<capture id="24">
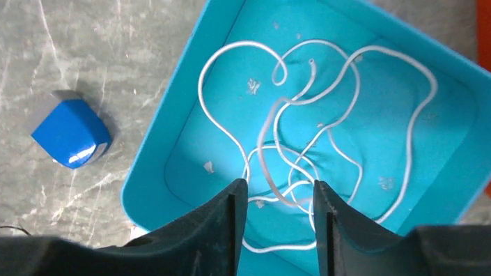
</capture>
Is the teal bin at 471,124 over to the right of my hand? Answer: Yes
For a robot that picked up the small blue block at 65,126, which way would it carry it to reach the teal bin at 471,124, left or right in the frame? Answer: Right
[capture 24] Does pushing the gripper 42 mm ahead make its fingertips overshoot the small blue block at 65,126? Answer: No
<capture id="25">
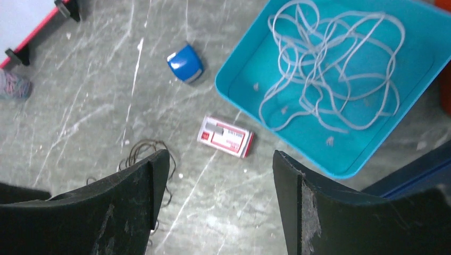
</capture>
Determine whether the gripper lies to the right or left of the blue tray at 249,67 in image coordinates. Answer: Left
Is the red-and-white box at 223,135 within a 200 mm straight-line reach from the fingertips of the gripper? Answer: Yes
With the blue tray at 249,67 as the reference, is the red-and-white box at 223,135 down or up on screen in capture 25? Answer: Down
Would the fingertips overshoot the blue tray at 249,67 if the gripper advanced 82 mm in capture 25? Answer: No
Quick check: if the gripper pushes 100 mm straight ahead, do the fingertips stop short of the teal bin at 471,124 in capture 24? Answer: No
